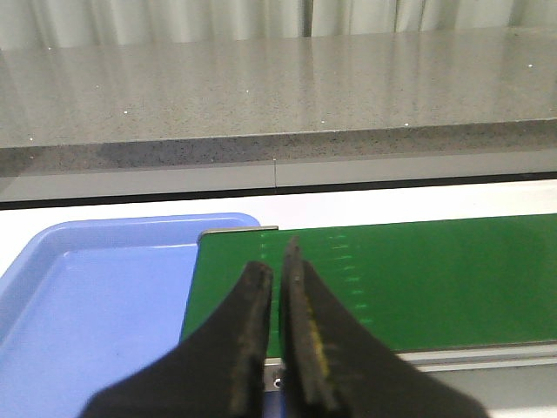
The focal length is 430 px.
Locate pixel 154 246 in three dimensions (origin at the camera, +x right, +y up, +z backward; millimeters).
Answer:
(-151, -69, -520)

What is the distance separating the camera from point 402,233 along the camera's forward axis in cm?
41.0

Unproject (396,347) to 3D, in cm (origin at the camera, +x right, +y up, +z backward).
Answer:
(8.2, -10.9, -29.9)

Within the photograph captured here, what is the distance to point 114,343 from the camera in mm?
398

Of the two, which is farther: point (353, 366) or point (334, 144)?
point (334, 144)

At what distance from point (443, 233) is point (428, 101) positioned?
1.027ft

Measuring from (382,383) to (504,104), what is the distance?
66.2 centimetres

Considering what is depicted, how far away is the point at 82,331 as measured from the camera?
1.352ft

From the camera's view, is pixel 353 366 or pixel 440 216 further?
pixel 440 216

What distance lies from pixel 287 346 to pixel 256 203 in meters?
0.511

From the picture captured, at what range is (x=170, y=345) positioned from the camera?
1.287 feet

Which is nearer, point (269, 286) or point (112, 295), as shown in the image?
point (269, 286)

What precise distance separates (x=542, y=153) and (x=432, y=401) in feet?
2.087

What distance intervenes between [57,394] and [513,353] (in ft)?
1.164

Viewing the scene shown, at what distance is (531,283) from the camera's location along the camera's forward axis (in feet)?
1.130

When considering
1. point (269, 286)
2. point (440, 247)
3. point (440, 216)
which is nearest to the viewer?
point (269, 286)

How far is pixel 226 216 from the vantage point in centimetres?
51.2

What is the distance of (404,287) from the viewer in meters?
0.349

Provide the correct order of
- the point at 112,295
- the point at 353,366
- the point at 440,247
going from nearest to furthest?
the point at 353,366 → the point at 440,247 → the point at 112,295

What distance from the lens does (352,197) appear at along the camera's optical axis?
603 mm

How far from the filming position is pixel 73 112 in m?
0.673

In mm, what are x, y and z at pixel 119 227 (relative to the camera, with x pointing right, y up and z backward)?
(-190, -45, -511)

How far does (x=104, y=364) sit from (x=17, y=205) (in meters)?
0.350
